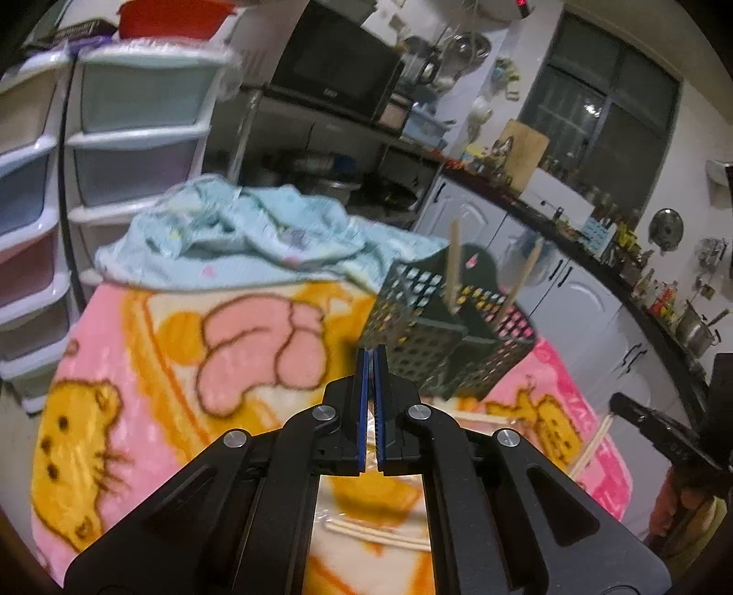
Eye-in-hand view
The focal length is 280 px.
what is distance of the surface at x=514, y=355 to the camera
~0.282 m
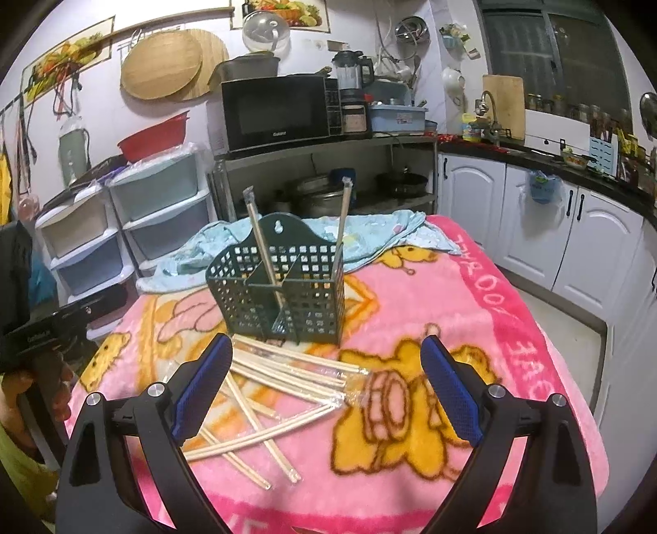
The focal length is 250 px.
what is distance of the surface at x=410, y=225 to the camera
~0.618 m
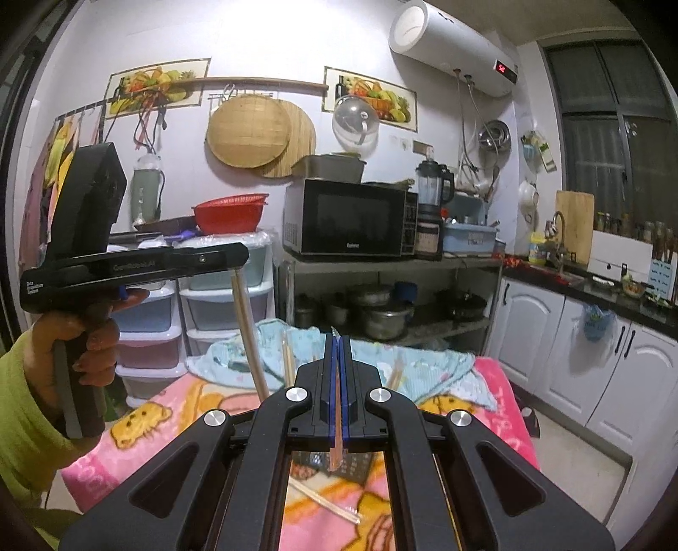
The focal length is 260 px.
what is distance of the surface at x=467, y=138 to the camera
~1.420 m
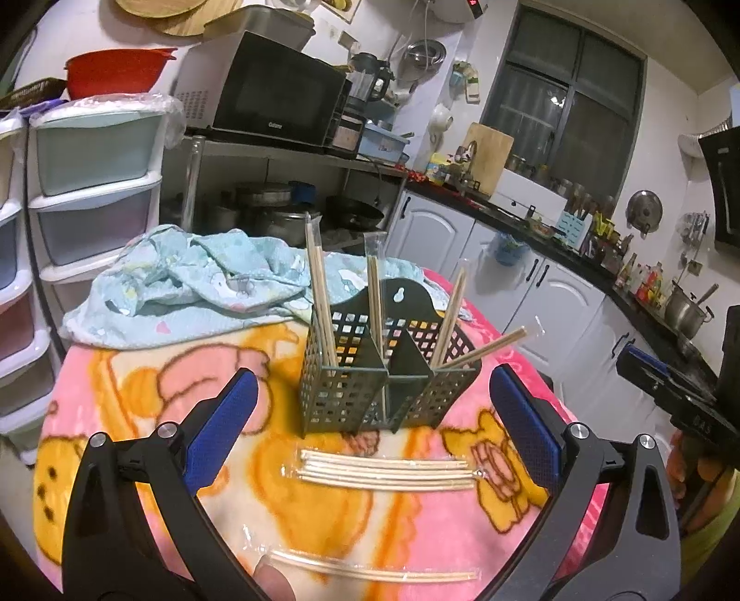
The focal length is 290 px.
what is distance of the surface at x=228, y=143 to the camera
~0.537 m
